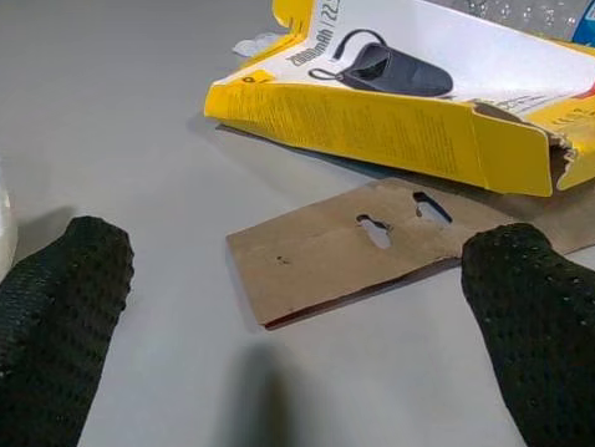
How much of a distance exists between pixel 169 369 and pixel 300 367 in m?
0.038

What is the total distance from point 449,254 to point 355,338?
0.044 meters

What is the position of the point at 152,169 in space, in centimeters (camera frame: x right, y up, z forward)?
(-7.0, 2.6, 23.7)

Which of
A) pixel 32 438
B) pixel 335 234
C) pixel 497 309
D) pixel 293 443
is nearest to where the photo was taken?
pixel 32 438

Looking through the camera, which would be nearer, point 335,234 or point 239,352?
point 239,352

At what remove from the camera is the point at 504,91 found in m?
0.214

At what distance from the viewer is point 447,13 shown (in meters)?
0.231

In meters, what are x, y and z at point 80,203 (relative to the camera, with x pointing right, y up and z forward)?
(-0.098, 0.009, 0.220)

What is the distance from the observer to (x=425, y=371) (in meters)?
0.137

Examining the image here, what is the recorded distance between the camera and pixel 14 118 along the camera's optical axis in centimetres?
30.0

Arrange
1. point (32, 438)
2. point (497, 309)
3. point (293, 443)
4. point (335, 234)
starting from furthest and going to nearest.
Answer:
1. point (335, 234)
2. point (293, 443)
3. point (497, 309)
4. point (32, 438)

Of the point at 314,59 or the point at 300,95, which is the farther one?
the point at 314,59

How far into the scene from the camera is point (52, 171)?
0.802 feet

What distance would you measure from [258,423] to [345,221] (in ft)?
0.273

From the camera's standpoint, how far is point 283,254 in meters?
0.178

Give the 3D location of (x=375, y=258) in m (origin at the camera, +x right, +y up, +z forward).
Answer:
(0.026, -0.011, 0.171)

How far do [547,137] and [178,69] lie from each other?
0.264 m

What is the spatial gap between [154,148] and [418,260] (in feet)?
0.492

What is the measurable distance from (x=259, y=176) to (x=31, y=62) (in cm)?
27.6

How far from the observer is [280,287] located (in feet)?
0.542

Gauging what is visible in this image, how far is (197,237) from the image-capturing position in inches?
7.58

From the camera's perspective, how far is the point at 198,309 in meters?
0.163

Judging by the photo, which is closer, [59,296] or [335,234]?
[59,296]
